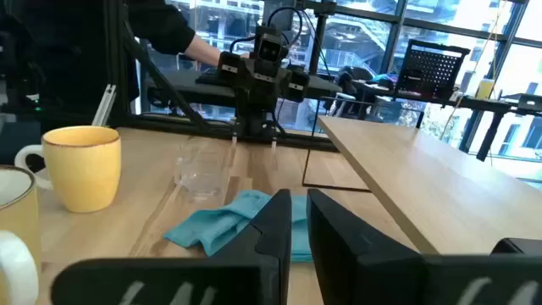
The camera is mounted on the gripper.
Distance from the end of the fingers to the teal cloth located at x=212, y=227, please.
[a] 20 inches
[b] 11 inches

[b] 11 inches

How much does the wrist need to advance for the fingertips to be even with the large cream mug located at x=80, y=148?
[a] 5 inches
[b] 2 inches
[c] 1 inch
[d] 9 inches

[d] 9 inches

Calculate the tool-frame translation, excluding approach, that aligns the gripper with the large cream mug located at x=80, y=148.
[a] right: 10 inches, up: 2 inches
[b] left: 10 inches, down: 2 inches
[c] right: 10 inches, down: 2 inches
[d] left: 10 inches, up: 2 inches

[b] left: 10 inches, down: 2 inches

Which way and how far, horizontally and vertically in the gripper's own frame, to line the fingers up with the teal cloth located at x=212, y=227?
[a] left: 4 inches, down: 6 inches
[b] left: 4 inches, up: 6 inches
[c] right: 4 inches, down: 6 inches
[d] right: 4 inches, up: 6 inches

[a] left: 4 inches, down: 6 inches

